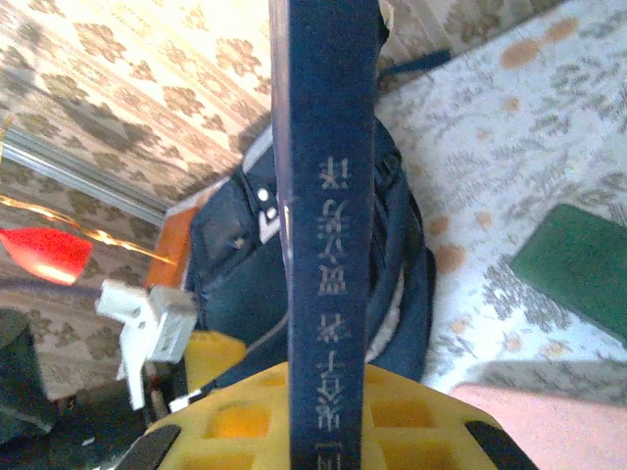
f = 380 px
Along the camera's viewing axis, point [414, 167] is 447 mm out.
Comparing how far point [467, 172] and point [92, 382] are from the camera, the nearer is point [467, 172].
The range from the camera to point [379, 406] is 71 mm.
Between point [21, 301] and point [598, 38], the nearer to the camera turns out to be point [598, 38].
From the lens, point [607, 171] is about 309 mm away.
Between point [414, 167] and point [21, 301], the distance is 744 mm.
The direct distance between point [467, 172] and point [92, 382] works out to 796 mm.
